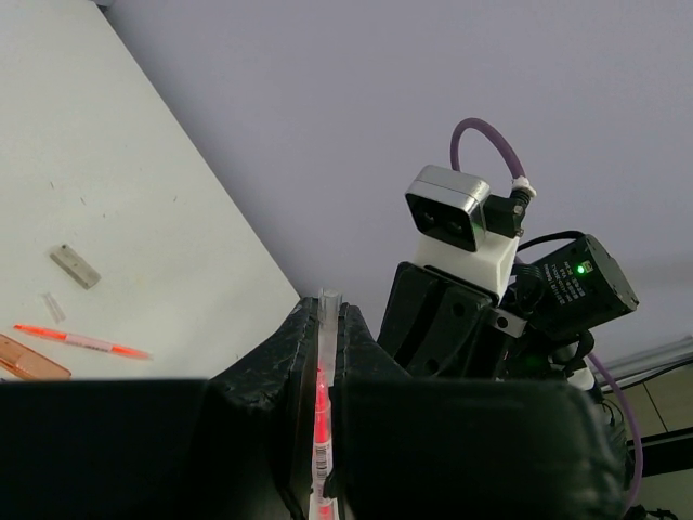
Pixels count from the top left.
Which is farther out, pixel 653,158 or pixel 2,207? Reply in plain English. Looks like pixel 653,158.
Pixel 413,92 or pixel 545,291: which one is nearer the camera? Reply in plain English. Looks like pixel 545,291.
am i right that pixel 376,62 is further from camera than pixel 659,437 Nope
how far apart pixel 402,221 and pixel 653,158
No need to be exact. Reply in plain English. They're about 0.38 m apart.
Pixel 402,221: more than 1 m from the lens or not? Nope
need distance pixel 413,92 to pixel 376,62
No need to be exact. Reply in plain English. Approximately 0.08 m.
